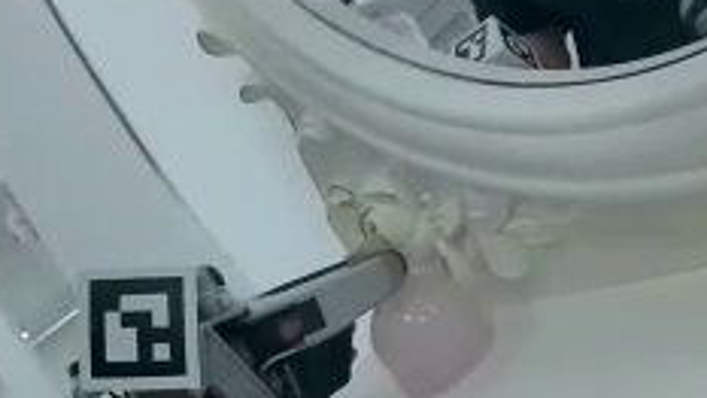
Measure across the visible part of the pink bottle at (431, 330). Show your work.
Real size ≈ 7.8 cm
Endpoints: (391, 372), (470, 292)
Size in the image = √((470 − 391)² + (372 − 292)²) = 112 px
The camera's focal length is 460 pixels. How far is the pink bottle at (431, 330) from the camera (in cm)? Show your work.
Distance = focal length × real size / size in the image = 460 × 7.8 / 112 = 32.0 cm
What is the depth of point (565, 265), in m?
0.268
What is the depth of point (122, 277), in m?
0.215
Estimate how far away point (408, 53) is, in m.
0.286
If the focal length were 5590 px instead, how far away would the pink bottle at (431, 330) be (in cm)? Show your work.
Distance = focal length × real size / size in the image = 5590 × 7.8 / 112 = 389.3 cm
